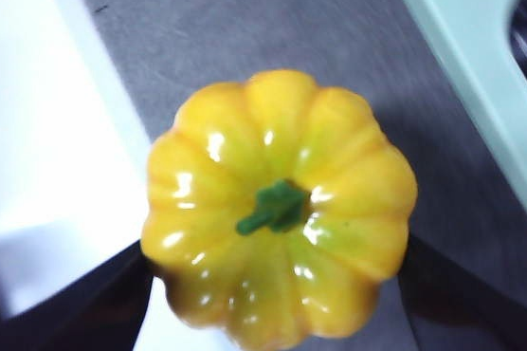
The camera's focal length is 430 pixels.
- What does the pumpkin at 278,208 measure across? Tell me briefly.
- My estimate is 0.07 m.
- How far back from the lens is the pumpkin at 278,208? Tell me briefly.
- 0.10 m from the camera.
